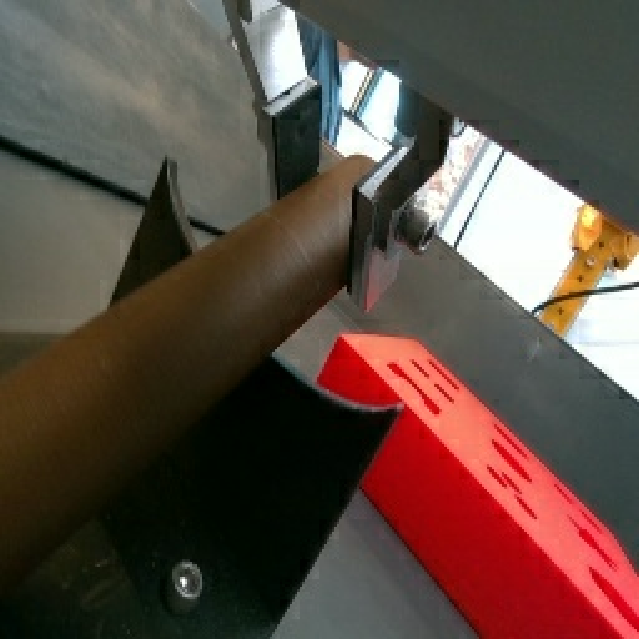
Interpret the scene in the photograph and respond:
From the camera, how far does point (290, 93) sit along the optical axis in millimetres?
130

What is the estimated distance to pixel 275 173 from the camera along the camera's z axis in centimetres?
13.8

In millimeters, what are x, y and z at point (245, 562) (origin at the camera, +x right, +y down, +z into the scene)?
(-23, 63, 132)

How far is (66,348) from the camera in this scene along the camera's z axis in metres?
0.09

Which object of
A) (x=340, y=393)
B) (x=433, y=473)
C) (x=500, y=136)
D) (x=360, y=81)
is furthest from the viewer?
(x=360, y=81)

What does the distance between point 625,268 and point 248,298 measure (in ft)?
1.91

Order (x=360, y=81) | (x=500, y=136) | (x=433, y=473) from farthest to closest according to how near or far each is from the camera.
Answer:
(x=360, y=81)
(x=433, y=473)
(x=500, y=136)

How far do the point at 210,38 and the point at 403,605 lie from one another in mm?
494

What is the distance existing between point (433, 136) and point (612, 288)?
51.0 cm

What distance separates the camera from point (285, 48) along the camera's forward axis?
0.413 feet

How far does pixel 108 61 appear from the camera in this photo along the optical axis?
1.106 ft

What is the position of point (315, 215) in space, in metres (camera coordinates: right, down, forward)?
(0.001, -0.026, 0.129)

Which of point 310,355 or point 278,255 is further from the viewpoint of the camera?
point 310,355

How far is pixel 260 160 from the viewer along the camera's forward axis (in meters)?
0.54

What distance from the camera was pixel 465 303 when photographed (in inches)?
20.39

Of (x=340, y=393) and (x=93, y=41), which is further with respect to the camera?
(x=93, y=41)

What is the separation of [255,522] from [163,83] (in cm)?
37.4

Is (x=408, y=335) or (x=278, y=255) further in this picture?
(x=408, y=335)

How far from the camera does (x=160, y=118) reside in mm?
384

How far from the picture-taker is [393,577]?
19.7cm

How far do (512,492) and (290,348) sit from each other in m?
0.18

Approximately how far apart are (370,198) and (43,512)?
0.318 feet

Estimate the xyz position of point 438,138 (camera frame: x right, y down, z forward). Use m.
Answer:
(0.034, -0.036, 0.104)
